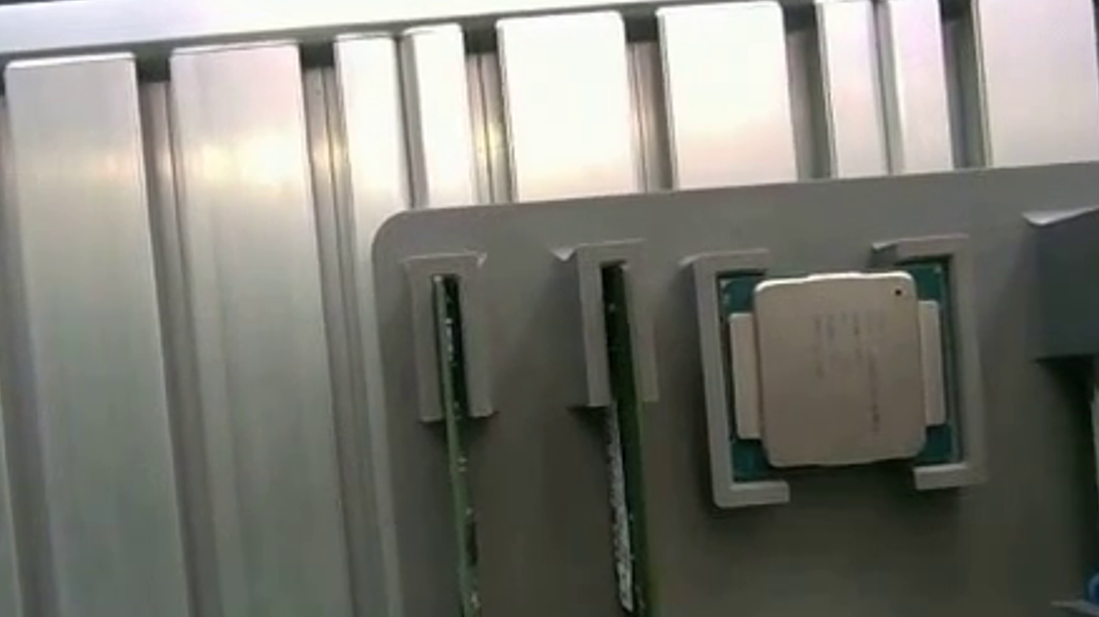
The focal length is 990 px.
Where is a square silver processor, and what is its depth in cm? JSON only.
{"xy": [834, 334], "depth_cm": 22.3}
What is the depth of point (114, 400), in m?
0.239
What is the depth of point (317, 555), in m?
0.241
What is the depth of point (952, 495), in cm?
23.9
